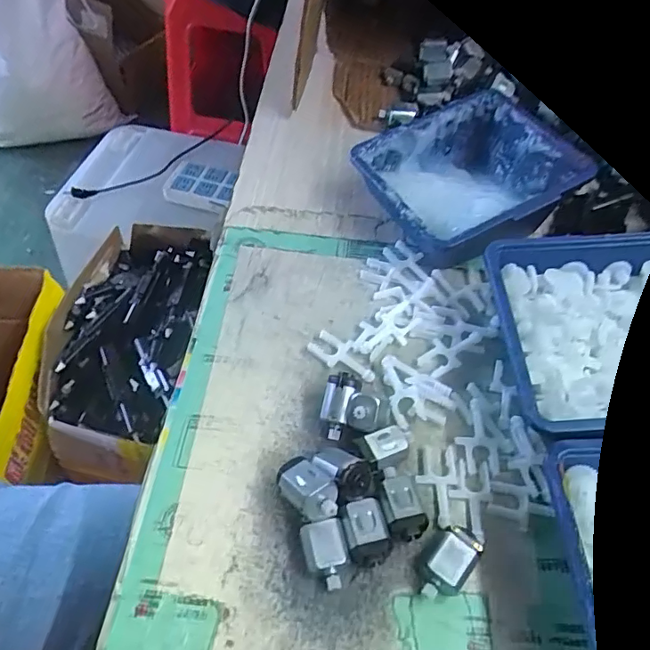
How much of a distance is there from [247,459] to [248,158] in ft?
0.837

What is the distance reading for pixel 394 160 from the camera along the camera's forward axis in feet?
1.289

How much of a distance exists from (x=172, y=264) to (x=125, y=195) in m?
0.347

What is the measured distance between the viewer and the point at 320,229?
0.387m

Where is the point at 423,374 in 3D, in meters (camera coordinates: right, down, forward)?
(0.055, 0.028, 0.310)

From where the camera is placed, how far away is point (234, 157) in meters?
1.019

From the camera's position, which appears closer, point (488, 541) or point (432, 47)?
point (488, 541)

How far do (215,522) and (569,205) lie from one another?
0.331 metres

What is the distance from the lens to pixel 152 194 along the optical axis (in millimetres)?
987

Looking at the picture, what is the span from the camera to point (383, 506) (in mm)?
255

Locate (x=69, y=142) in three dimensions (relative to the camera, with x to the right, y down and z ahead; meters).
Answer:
(-0.682, -0.486, 1.479)

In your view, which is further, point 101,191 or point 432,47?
point 101,191

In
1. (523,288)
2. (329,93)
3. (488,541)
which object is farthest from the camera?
(329,93)

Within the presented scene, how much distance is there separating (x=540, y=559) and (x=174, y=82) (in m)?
1.417

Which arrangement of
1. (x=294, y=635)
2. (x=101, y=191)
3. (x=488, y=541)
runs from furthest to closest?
(x=101, y=191), (x=488, y=541), (x=294, y=635)

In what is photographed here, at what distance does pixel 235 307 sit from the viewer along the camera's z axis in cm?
33.8

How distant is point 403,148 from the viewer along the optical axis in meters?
0.391

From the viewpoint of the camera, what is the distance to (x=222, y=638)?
23.0 centimetres

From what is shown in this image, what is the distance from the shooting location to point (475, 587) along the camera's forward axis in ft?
0.811

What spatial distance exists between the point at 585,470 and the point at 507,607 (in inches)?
2.73

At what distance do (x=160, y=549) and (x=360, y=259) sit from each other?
0.697 ft

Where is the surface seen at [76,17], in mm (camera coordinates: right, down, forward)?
(-684, -845, 1521)

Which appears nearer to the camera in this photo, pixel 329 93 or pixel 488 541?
pixel 488 541
